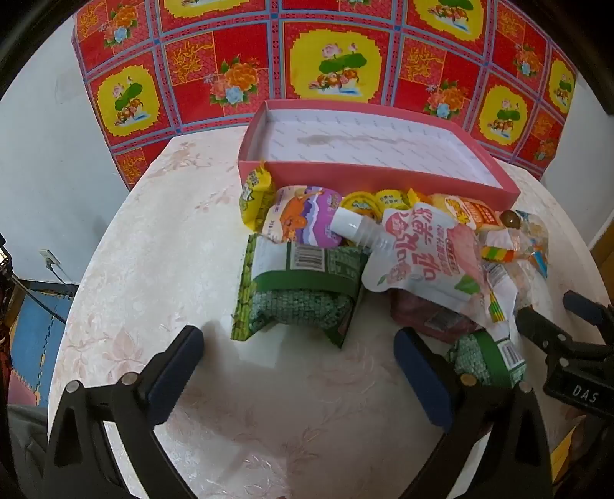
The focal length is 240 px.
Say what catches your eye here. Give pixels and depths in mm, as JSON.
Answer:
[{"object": "pink pouch", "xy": [418, 261], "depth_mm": 102}, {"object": "empty pink box", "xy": [367, 174], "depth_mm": 157}, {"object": "green pea bag", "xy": [299, 292], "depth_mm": 98}]

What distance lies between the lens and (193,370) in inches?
3.75

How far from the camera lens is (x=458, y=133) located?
0.805ft

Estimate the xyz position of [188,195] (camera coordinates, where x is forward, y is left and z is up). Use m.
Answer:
(0.184, 0.095, 0.057)

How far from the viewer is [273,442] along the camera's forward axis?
3.30 inches

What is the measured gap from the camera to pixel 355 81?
0.23m

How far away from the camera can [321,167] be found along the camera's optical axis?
0.509 feet

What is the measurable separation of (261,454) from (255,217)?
0.444ft

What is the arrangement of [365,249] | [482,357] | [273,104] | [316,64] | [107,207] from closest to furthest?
[482,357], [365,249], [316,64], [273,104], [107,207]

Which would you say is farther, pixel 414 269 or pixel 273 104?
pixel 273 104

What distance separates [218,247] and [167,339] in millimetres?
68

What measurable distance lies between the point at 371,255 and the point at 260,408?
9.5cm

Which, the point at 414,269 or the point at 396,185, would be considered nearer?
the point at 414,269

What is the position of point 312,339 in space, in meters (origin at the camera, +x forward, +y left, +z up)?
(0.115, -0.007, -0.040)

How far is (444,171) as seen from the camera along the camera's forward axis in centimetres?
21.4

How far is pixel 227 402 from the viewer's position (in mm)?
95

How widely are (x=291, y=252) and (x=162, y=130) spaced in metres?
0.32

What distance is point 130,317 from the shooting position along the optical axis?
0.383 ft
